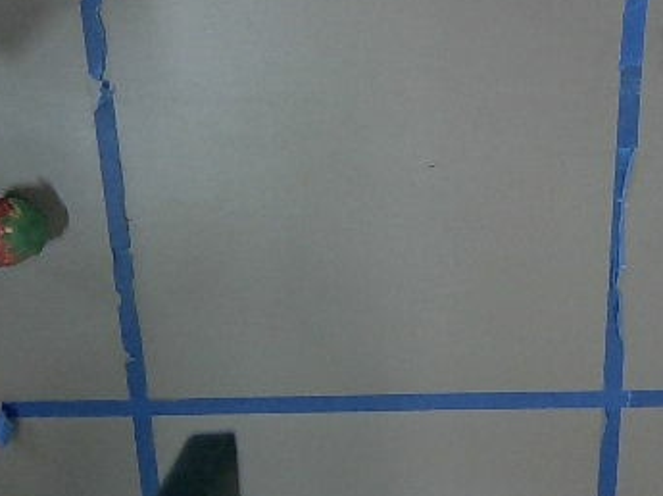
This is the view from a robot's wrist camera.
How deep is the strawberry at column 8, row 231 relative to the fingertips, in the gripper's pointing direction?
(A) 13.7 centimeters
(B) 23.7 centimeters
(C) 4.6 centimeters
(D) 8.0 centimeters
B
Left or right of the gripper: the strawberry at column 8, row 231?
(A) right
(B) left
B
